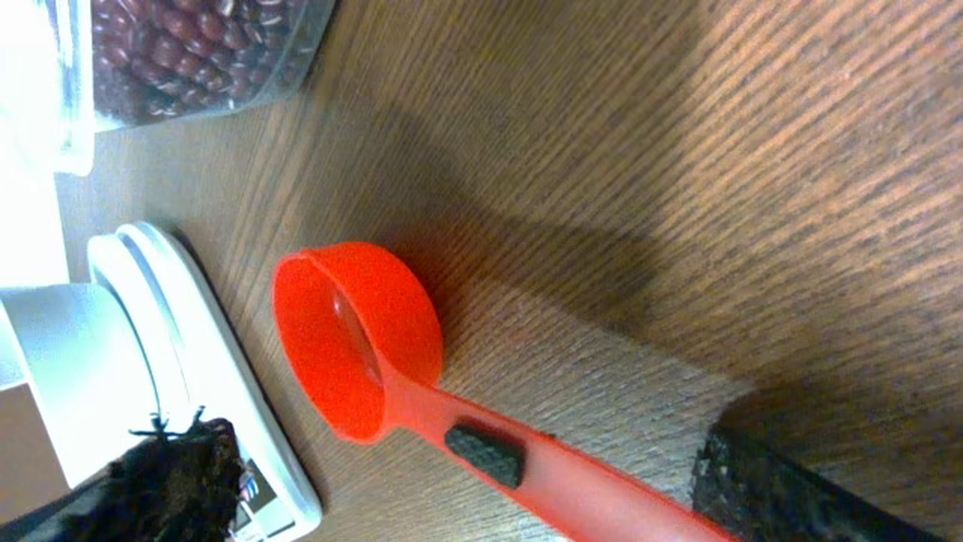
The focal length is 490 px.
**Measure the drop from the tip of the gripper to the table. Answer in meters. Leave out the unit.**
0.033

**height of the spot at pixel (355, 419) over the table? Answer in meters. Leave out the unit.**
0.023

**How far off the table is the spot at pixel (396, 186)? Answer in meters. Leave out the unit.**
0.000

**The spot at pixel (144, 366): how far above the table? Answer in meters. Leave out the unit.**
0.042

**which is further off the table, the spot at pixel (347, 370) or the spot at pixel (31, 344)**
spot at pixel (31, 344)

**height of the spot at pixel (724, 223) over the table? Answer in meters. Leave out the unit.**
0.000

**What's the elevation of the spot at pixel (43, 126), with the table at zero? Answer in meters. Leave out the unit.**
0.073

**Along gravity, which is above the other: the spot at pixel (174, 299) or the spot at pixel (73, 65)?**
spot at pixel (73, 65)

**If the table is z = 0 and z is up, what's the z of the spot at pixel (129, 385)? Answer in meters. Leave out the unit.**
0.051

